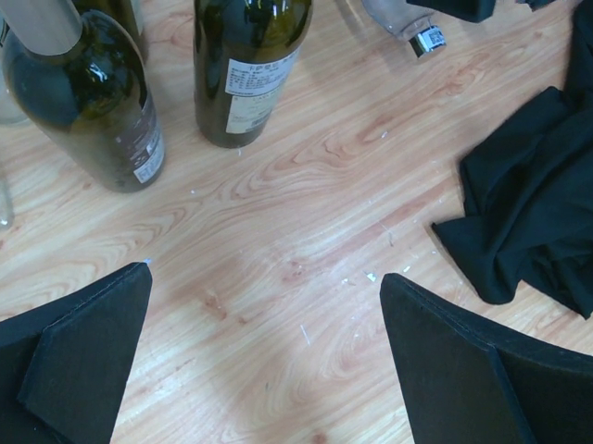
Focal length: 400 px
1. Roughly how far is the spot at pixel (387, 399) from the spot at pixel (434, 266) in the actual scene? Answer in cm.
15.0 cm.
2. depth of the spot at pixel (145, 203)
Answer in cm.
38.8 cm.
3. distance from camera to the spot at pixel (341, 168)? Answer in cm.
44.2 cm.
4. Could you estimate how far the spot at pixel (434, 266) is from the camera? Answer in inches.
17.8 in.
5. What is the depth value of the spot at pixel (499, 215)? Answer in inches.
17.2 in.
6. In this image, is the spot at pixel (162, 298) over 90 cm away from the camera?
No.
